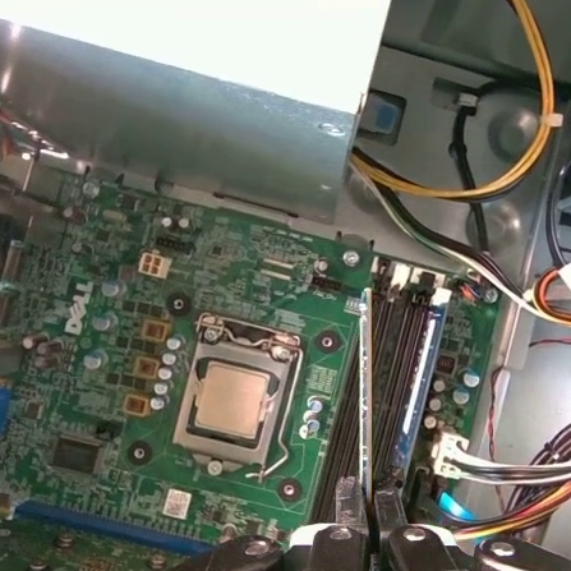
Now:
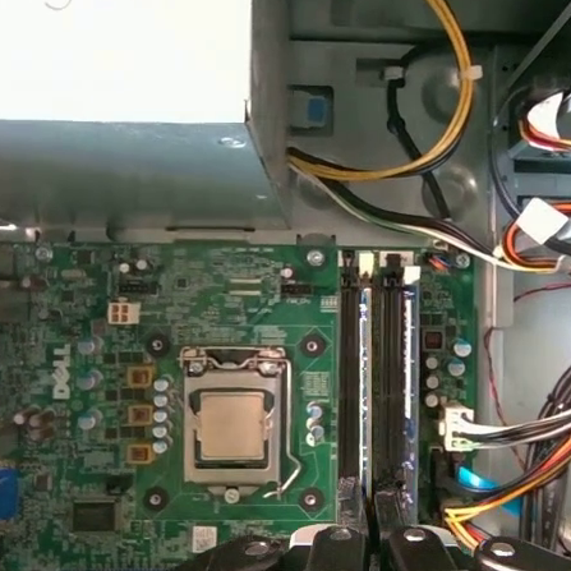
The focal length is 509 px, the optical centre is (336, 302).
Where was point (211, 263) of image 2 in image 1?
[249, 238]
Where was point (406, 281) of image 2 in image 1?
[434, 302]
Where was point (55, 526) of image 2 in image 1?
[35, 456]
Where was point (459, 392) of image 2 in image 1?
[456, 420]
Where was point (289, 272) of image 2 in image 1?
[324, 266]
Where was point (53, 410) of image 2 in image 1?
[61, 342]
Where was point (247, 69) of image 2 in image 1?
[370, 65]
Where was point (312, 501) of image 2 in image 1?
[290, 491]
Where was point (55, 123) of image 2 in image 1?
[174, 69]
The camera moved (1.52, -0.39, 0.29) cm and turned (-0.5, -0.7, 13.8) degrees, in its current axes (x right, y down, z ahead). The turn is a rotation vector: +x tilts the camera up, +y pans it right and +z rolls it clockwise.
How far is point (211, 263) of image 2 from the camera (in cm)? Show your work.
Match in image 1: (249, 238)
Lens distortion: small
With the camera's turn undone = (249, 238) rotated by (0.5, 0.7, -13.8) degrees = (242, 256)
Shift in x = 242 - 211 = 31 px
Pixels from centre = 242 - 336 = -94 px
Depth = (focal length * move right - pixels from centre * move ahead) / shift = (509 * 1.52 - (-94) * 0.29) / 31 = (773.68 - (-27.26)) / 31 = 800.94 / 31 = 25.8 cm
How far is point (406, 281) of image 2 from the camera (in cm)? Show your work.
Match in image 1: (434, 302)
Lens distortion: small
With the camera's turn undone = (434, 302) rotated by (0.5, 0.7, -13.8) degrees = (437, 273)
Shift in x = 437 - 406 = 31 px
Pixels from centre = 437 - 336 = 101 px
Depth = (focal length * move right - pixels from centre * move ahead) / shift = (509 * 1.52 - 101 * 0.29) / 31 = (773.68 - 29.29) / 31 = 744.39 / 31 = 24.0 cm
